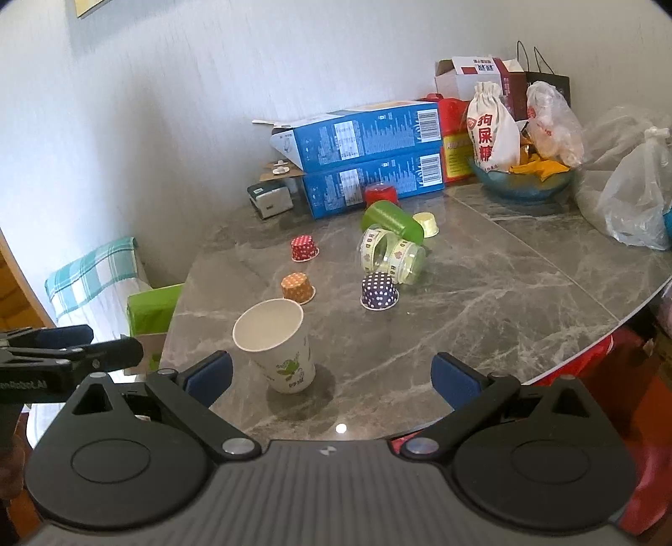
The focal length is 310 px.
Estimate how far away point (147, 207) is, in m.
0.82
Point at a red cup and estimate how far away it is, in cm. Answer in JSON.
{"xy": [304, 249], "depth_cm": 52.8}
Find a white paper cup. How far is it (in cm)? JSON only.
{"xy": [271, 332], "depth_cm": 31.5}
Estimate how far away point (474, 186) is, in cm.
64.9
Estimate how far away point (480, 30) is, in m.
0.68
